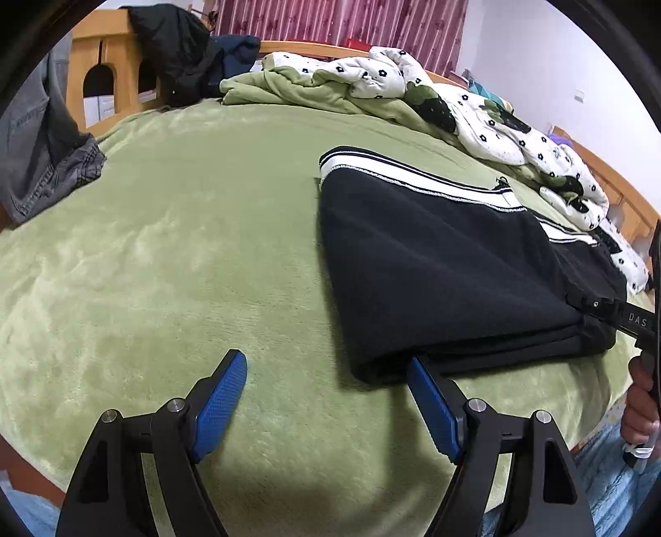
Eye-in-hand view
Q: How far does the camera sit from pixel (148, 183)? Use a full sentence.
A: Measured from the camera, pixel (148, 183) is 8.9 inches away.
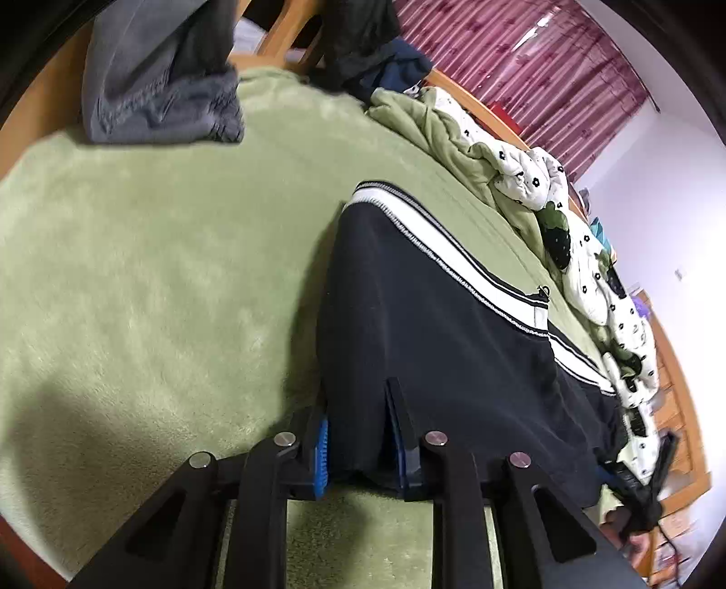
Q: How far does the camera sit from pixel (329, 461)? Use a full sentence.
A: Measured from the camera, pixel (329, 461) is 3.6 inches away.
